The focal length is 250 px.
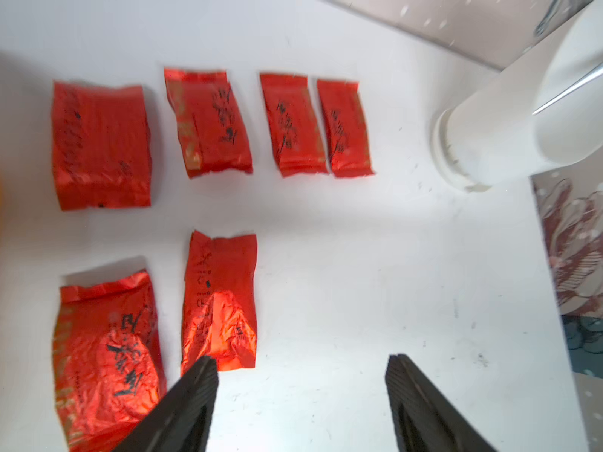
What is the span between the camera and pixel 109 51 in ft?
0.702

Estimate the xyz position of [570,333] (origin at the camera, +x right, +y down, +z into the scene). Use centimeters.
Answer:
(46.2, 17.3, 43.4)

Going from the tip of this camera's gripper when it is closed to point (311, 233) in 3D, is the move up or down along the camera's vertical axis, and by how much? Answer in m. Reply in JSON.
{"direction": "up", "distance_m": 0.042}

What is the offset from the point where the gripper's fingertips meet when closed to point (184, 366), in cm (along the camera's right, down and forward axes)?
(-8.4, 4.5, 8.7)

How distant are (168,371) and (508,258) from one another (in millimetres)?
435

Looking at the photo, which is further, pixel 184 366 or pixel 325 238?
pixel 325 238

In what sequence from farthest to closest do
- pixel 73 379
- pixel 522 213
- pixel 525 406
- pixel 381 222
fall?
pixel 522 213, pixel 525 406, pixel 381 222, pixel 73 379

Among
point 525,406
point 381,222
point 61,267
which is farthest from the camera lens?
point 525,406

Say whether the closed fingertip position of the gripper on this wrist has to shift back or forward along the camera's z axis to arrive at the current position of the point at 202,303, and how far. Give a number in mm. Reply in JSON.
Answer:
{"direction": "forward", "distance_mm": 92}

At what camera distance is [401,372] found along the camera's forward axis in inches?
3.36

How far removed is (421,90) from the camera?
0.358 metres

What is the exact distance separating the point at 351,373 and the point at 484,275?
229 mm

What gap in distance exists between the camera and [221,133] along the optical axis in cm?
21.4

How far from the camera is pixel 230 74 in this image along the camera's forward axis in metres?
0.252

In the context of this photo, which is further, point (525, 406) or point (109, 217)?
point (525, 406)

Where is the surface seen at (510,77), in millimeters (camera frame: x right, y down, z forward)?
(215, -143, 255)

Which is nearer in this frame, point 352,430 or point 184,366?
point 184,366

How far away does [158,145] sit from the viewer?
0.215 meters

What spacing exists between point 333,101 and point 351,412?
0.963 feet

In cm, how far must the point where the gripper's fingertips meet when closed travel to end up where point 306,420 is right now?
16.5

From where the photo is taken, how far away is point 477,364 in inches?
12.02

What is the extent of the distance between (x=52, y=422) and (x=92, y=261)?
0.095m

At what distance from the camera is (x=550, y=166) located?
26.0cm

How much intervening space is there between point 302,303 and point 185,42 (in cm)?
25.6

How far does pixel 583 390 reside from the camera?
0.417 metres

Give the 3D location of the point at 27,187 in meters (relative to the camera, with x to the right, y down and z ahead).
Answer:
(-0.192, -0.026, 0.179)

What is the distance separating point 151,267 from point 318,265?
0.467 ft
